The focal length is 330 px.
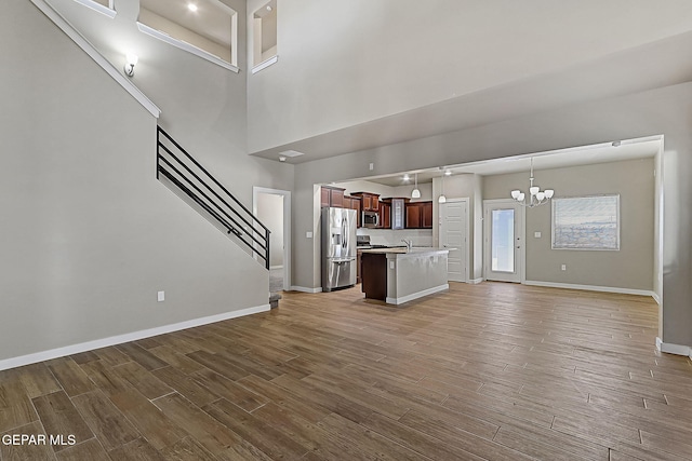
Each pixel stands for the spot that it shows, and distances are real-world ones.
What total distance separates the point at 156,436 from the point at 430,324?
336 cm

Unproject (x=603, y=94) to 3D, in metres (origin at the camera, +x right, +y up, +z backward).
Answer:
(2.80, 1.48, -3.61)

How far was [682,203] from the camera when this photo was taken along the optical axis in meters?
3.34

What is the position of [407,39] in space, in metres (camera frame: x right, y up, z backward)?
(0.73, 2.28, -3.96)

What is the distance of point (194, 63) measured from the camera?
5.38 metres

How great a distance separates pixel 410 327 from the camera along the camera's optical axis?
4.30 metres

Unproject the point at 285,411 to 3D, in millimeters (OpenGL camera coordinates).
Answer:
(-412, -1247, -2281)

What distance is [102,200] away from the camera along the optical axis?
3.63 m

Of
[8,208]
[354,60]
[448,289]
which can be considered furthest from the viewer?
[448,289]

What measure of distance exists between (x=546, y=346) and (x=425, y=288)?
2969mm

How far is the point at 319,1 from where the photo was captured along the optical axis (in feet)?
15.9

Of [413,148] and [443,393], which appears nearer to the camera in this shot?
[443,393]

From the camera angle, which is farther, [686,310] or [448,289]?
[448,289]

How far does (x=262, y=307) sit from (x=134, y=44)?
4256mm

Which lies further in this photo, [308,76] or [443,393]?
[308,76]

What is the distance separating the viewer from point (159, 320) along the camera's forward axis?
407 centimetres

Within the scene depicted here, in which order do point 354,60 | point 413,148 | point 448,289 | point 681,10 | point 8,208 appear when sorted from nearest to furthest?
1. point 681,10
2. point 8,208
3. point 354,60
4. point 413,148
5. point 448,289

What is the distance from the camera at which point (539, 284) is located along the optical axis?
7.96 metres

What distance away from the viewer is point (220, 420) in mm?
2178

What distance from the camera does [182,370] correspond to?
2.97m

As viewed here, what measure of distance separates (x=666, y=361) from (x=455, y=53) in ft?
12.3

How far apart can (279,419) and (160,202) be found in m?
3.07

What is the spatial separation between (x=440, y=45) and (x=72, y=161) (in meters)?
4.12
